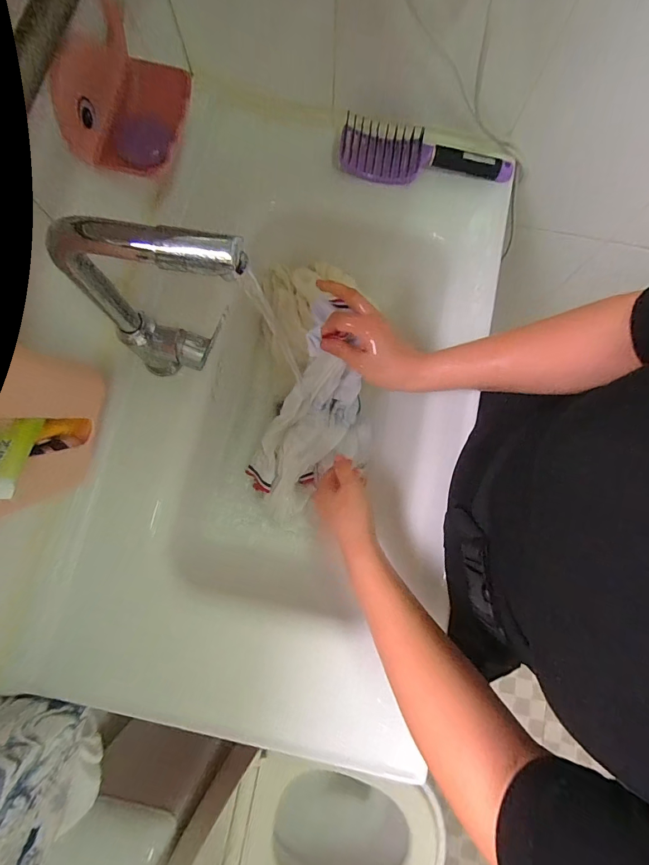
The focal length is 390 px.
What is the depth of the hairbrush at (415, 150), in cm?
55.5
